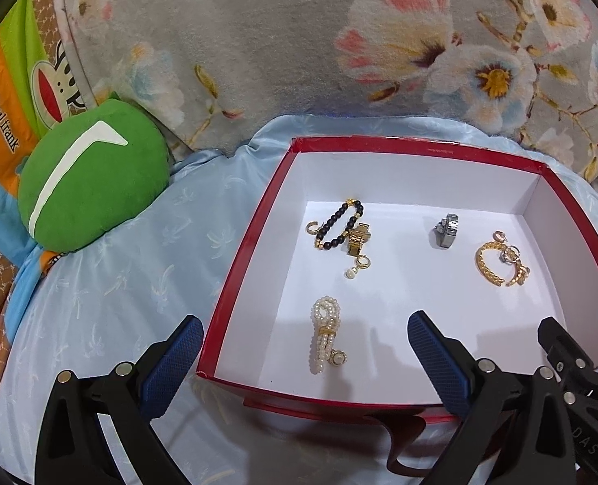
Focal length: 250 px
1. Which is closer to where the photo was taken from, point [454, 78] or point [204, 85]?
point [454, 78]
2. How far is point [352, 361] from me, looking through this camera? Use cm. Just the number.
17.8
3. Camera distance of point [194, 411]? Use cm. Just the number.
15.6
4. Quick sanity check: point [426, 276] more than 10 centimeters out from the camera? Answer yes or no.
yes
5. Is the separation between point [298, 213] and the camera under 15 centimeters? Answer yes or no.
no
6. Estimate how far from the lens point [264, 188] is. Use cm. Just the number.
34.5
